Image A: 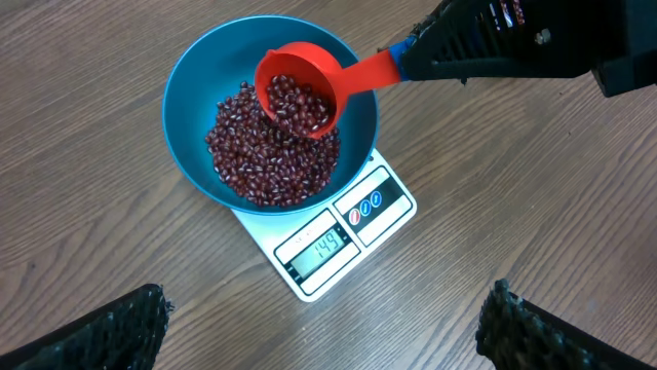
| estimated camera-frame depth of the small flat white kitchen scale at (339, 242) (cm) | 32.6 |
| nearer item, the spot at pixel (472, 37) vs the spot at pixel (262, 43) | spot at pixel (472, 37) |
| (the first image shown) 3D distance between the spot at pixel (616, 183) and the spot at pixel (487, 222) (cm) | 18.2 |
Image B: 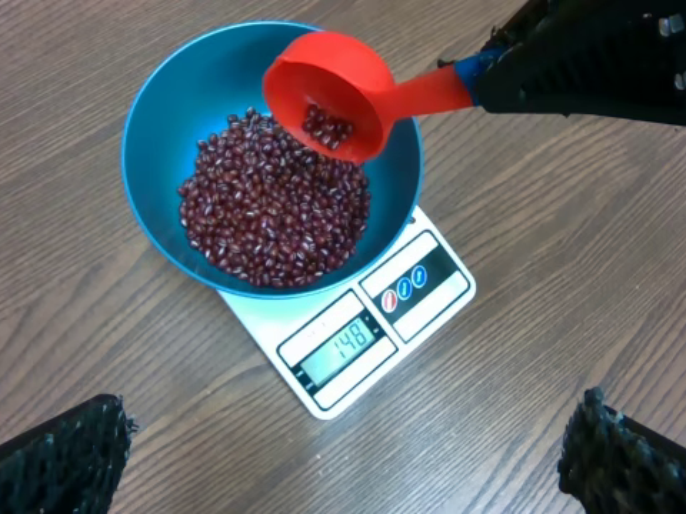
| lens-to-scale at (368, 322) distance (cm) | 32.6 |
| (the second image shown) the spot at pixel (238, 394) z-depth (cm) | 32.5 |
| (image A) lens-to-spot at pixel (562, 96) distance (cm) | 41.9 |
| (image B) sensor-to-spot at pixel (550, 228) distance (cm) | 37.7 |
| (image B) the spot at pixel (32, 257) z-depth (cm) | 33.5 |
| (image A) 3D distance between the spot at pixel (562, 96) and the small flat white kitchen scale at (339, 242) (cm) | 34.5 |
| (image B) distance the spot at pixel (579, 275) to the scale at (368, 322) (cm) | 18.2 |
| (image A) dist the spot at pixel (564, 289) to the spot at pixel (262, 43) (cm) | 40.3 |
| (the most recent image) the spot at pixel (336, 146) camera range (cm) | 23.8 |
